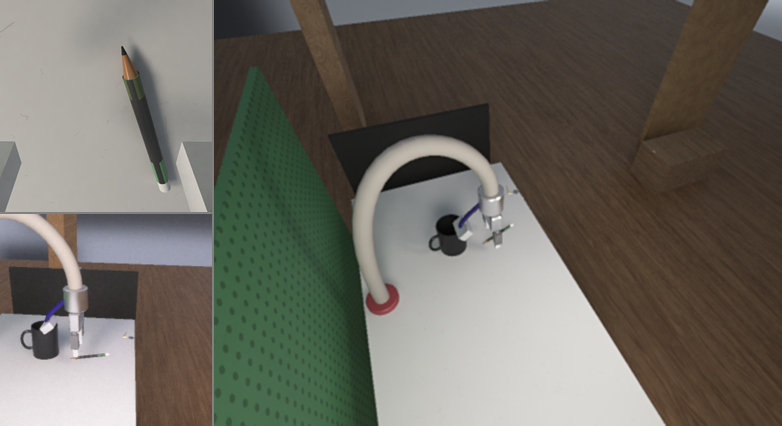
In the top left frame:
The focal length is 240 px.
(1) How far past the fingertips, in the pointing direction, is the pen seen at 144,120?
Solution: 37 mm
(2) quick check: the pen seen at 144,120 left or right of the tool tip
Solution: Right
